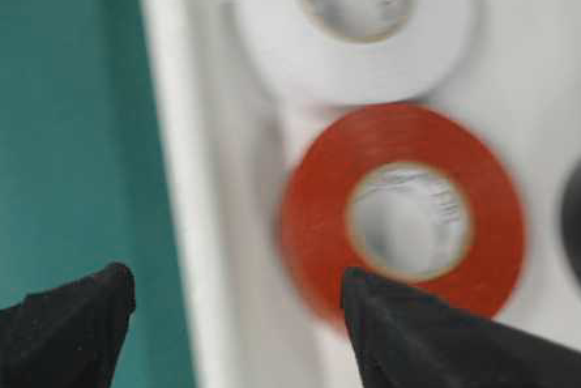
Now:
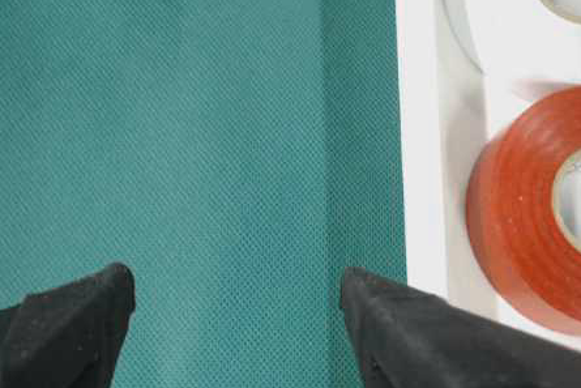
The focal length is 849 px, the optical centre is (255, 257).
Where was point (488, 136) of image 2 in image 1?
[288, 164]
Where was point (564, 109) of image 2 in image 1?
[357, 129]
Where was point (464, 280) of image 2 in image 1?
[280, 314]
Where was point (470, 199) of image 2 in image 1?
[276, 231]
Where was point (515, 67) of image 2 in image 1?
[308, 92]
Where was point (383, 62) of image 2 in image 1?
hidden
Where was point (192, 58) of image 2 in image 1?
out of view
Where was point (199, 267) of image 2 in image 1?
hidden
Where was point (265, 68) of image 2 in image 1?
[52, 123]
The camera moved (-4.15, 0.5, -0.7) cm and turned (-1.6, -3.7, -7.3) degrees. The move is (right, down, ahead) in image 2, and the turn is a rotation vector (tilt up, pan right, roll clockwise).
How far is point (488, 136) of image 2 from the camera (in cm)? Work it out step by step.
Same point in image 1: (288, 164)
Lens distortion: small
Corrected for the turn = (288, 164) rotated by (1.6, 3.7, 7.3) degrees = (356, 148)
Shift in x = 356 - 488 = -132 px
Pixels from centre = 356 - 255 = 101 px
Depth = (focal length · move right - pixels from centre · move ahead) / shift = (849 · (-4.15) - 101 · (-0.7)) / (-132) = (-3523.35 - (-70.7)) / (-132) = -3452.65 / (-132) = 26.2 cm
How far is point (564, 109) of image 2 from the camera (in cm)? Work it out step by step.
Same point in image 1: (357, 129)
Lens distortion: small
Corrected for the turn = (357, 129) rotated by (1.6, 3.7, 7.3) degrees = (431, 121)
Shift in x = 431 - 564 = -133 px
Pixels from centre = 431 - 255 = 176 px
Depth = (focal length · move right - pixels from centre · move ahead) / shift = (849 · (-4.15) - 176 · (-0.7)) / (-133) = (-3523.35 - (-123.2)) / (-133) = -3400.15 / (-133) = 25.6 cm
